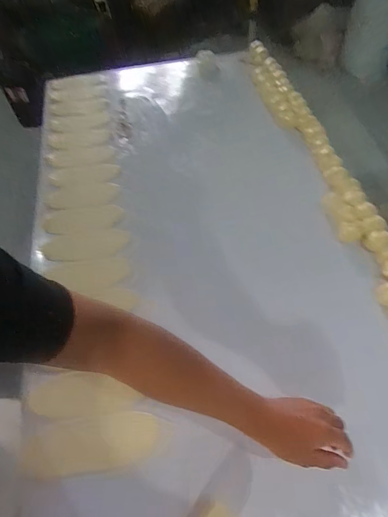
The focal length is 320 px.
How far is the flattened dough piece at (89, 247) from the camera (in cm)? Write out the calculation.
Endpoints: (41, 252), (127, 240)
Physical size ≈ 19.7 cm
Apparent size = sqrt((127 - 41)^2 + (252 - 240)^2) = 87 px
Distance = focal length * physical size / apparent size = 320 * 19.7 / 87 = 72.5 cm
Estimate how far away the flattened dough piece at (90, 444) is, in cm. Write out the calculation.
Endpoints: (21, 456), (160, 433)
Physical size ≈ 22.2 cm
Apparent size = sqrt((160 - 21)^2 + (456 - 433)^2) = 141 px
Distance = focal length * physical size / apparent size = 320 * 22.2 / 141 = 50.4 cm
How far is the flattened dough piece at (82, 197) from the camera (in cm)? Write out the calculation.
Endpoints: (46, 201), (118, 192)
Physical size ≈ 18.6 cm
Apparent size = sqrt((118 - 46)^2 + (201 - 192)^2) = 73 px
Distance = focal length * physical size / apparent size = 320 * 18.6 / 73 = 81.5 cm
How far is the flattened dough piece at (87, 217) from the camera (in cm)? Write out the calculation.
Endpoints: (43, 224), (122, 214)
Physical size ≈ 19.0 cm
Apparent size = sqrt((122 - 43)^2 + (224 - 214)^2) = 80 px
Distance = focal length * physical size / apparent size = 320 * 19.0 / 80 = 76.0 cm
